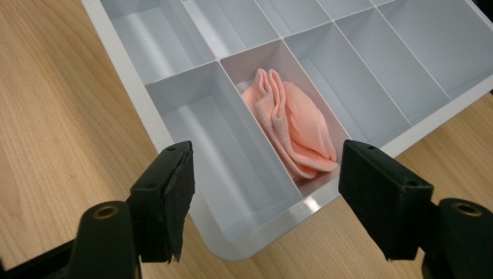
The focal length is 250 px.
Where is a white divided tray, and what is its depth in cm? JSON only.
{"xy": [387, 61], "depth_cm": 25.7}
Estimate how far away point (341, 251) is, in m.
0.209
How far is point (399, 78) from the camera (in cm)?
25.5
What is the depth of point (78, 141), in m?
0.194
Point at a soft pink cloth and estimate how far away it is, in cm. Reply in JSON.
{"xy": [285, 111], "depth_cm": 19.2}
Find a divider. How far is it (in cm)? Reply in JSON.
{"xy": [418, 95], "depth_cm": 24.7}
